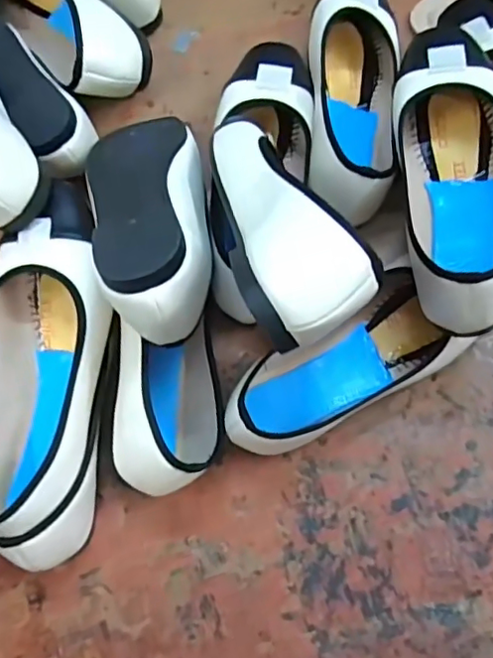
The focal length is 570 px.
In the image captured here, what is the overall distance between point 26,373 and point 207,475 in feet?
0.506

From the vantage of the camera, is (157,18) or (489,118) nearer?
(489,118)

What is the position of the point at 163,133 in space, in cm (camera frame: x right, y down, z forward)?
(-6.5, -15.3, 45.4)

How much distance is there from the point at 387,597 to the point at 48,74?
19.47 inches

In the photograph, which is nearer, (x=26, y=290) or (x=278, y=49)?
(x=26, y=290)

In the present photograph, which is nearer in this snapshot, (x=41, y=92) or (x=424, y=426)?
(x=424, y=426)

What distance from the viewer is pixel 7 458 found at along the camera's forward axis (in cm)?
40.4

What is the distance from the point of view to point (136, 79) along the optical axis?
50.5 cm

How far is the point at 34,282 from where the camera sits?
1.463ft

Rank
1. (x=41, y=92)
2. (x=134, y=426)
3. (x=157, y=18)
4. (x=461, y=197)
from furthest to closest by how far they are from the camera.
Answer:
(x=157, y=18) → (x=41, y=92) → (x=461, y=197) → (x=134, y=426)

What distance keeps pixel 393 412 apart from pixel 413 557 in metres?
0.105

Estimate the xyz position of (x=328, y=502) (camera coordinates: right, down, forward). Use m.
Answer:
(0.061, 0.129, 0.415)

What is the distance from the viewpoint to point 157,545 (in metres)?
0.411

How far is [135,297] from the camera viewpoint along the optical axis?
13.06 inches

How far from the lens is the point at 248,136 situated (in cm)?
40.0

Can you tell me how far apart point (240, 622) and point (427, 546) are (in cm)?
14.4

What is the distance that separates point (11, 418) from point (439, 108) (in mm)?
403

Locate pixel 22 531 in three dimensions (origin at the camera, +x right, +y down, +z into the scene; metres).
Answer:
(-0.139, 0.126, 0.356)

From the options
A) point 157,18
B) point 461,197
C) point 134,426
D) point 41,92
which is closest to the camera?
point 134,426

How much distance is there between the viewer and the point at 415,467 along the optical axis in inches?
16.48

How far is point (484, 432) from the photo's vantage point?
0.421 meters

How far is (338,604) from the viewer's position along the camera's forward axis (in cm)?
39.4

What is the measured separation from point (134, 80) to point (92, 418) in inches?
11.69
